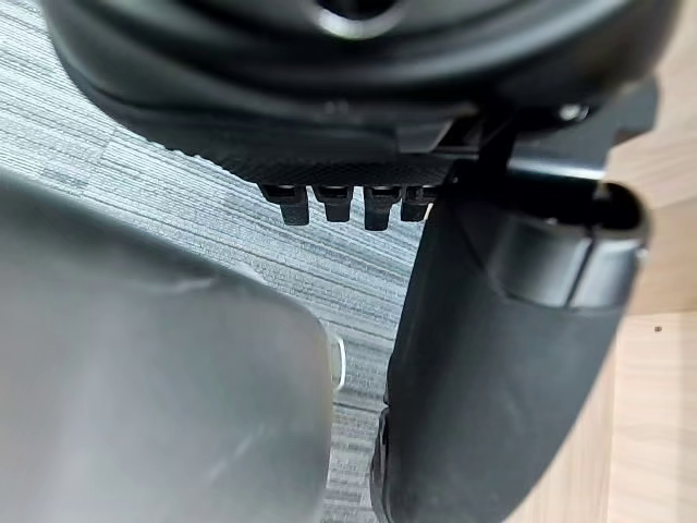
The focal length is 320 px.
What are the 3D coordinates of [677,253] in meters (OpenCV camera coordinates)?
(0.408, -0.032, 0.419)

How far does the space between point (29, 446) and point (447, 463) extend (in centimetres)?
8.0

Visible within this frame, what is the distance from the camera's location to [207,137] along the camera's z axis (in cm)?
5.4

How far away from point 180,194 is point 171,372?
0.470 metres

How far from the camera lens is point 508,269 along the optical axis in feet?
0.142

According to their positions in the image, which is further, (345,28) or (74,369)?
(74,369)

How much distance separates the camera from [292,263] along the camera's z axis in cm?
51.3

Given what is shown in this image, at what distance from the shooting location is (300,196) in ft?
0.415

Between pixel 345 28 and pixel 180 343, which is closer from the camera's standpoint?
pixel 345 28

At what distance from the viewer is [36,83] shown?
404mm

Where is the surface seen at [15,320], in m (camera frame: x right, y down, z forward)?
(-0.070, 0.009, 0.064)

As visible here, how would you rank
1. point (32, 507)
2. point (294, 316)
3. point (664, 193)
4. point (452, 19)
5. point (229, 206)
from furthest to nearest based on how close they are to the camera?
point (229, 206) → point (664, 193) → point (294, 316) → point (32, 507) → point (452, 19)

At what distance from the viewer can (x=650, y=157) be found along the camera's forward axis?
0.316m

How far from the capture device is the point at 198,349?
0.244 feet

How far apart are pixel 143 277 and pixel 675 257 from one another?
584 millimetres

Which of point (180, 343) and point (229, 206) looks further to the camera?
point (229, 206)

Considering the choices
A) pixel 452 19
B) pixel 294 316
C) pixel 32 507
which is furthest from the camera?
pixel 294 316

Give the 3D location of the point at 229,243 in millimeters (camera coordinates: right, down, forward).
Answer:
(-197, -51, 477)

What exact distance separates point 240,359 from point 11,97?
1.855 ft

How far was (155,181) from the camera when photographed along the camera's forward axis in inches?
17.64

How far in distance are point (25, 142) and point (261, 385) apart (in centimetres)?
53.1

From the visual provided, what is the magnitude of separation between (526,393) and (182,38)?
67 millimetres

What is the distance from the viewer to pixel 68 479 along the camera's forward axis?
6.6cm
